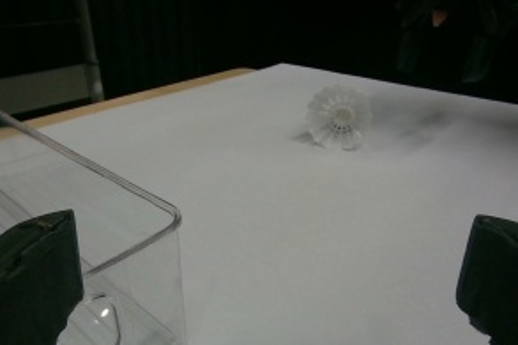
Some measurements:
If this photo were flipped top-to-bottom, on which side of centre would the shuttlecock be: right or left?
Right
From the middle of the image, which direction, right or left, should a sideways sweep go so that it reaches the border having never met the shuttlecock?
Left
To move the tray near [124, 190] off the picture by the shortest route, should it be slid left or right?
Left
